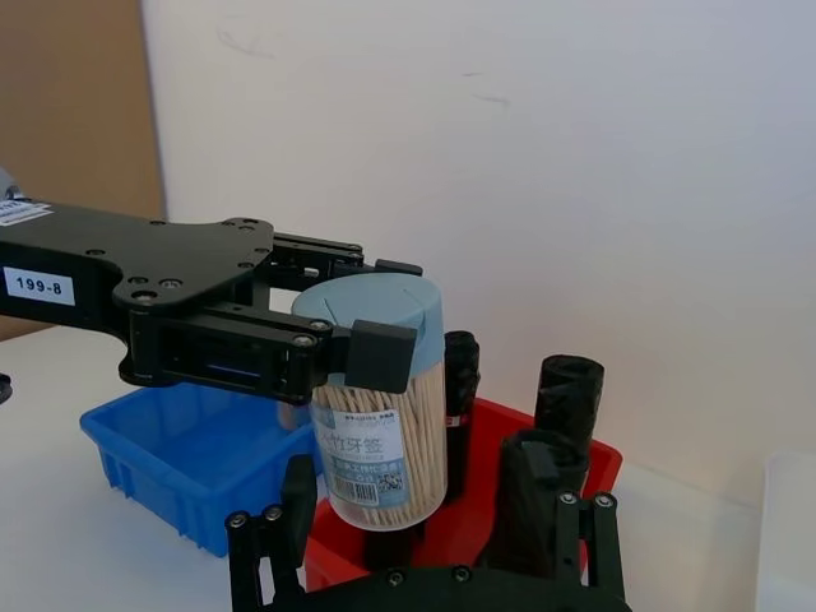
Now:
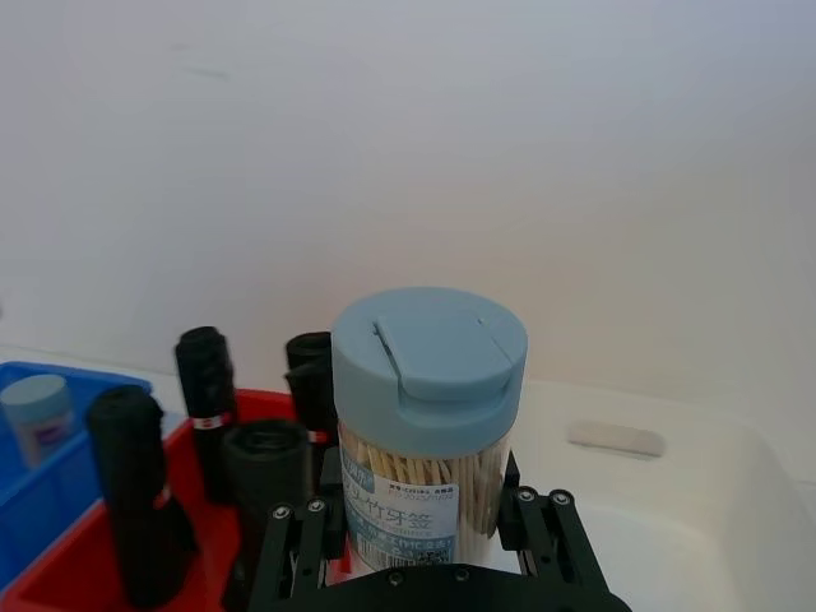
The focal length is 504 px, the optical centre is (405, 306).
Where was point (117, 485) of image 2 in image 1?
hidden
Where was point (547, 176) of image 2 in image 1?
out of view
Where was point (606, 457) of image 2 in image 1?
out of view
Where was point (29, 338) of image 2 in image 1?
hidden
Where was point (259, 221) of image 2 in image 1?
[506, 239]
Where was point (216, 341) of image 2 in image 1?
[471, 347]
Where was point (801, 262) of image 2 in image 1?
out of view
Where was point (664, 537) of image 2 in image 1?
out of view
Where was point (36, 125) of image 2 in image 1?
[325, 137]
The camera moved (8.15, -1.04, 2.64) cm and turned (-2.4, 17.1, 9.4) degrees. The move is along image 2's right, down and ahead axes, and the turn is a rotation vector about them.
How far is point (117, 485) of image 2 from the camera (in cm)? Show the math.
Match in image 1: hidden, so can't triangulate
Estimated depth ≈ 30.7 cm
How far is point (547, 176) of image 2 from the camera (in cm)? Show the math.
Match in image 1: out of view, so can't triangulate
Estimated depth ≈ 43.2 cm
